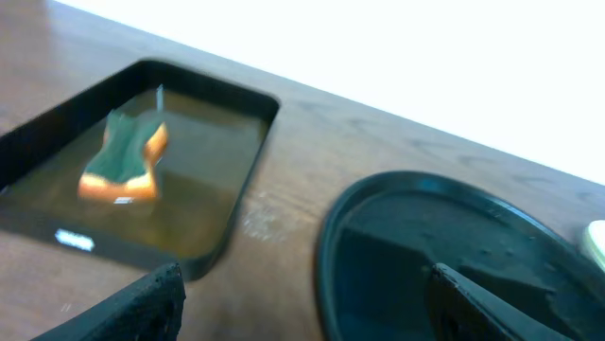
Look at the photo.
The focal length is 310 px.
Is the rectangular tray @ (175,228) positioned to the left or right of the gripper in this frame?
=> left
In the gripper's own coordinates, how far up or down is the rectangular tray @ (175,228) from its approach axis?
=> down: 8.4cm
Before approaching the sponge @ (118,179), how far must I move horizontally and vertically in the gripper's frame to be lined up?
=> left: 15.3cm; down: 4.4cm
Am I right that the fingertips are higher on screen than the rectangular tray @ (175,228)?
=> no
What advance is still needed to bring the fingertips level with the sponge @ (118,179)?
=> 15.1cm
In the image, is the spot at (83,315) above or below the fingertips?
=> below
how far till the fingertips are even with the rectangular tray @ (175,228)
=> 13.8cm
